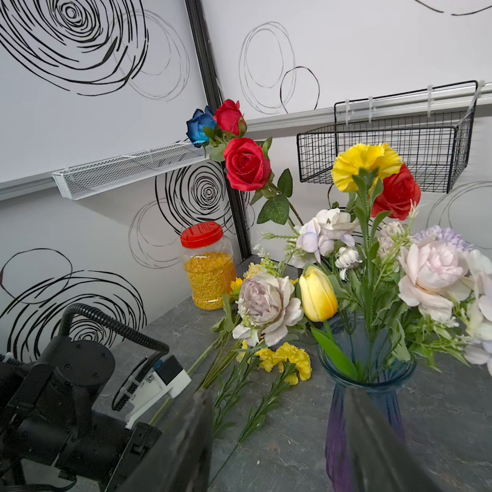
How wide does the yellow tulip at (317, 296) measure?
I'd say 29 millimetres.
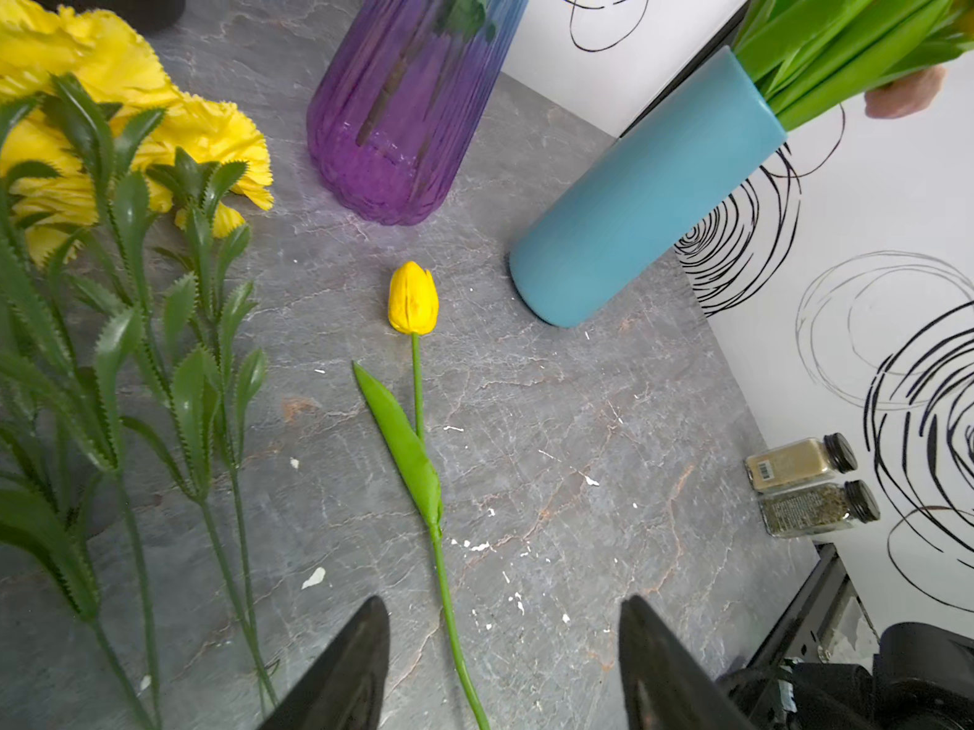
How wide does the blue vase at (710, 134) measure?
I'd say 82 millimetres.
